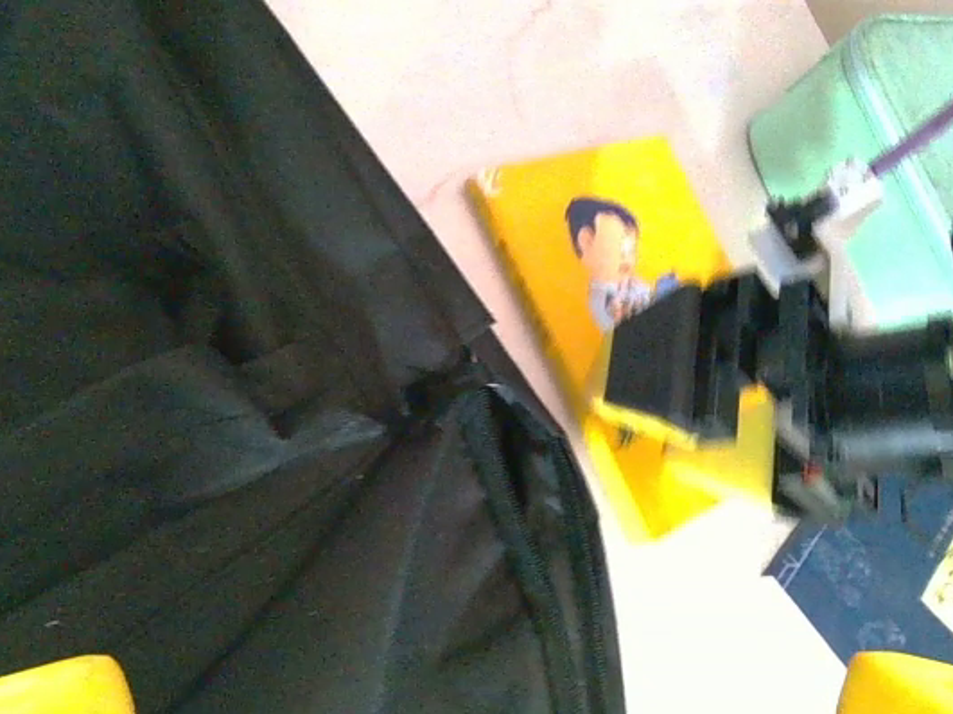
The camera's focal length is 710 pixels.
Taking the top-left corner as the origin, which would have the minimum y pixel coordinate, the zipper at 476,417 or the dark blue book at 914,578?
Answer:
the zipper
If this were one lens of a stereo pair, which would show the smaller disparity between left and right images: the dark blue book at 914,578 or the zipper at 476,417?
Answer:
the dark blue book
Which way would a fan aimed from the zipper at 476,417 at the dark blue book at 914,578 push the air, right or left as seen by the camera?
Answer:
right
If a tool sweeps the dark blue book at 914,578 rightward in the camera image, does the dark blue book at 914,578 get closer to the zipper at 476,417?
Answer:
no
